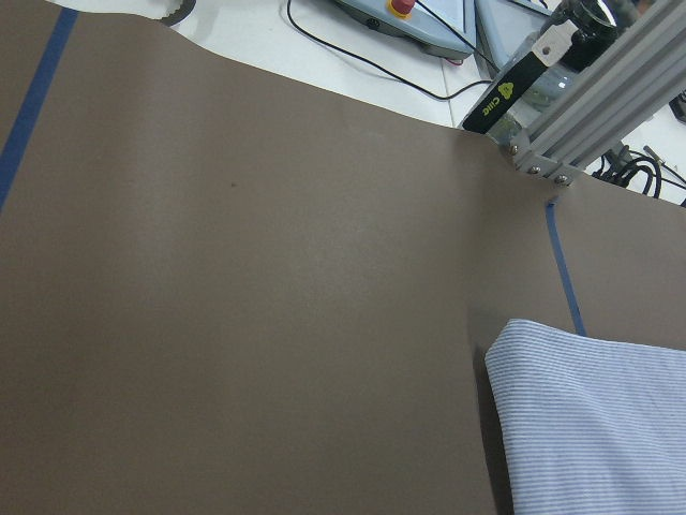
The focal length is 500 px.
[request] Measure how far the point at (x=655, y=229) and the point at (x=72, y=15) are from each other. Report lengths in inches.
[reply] Best guess: 21.4 in.
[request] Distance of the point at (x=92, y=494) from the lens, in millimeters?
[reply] I'd say 211 mm.
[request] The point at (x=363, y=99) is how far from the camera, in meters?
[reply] Approximately 0.586 m.
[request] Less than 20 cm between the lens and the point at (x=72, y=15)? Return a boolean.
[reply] False
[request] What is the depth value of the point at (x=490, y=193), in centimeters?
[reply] Around 42.2 cm.
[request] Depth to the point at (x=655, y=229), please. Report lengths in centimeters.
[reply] The camera is 50.5 cm from the point at (x=655, y=229).
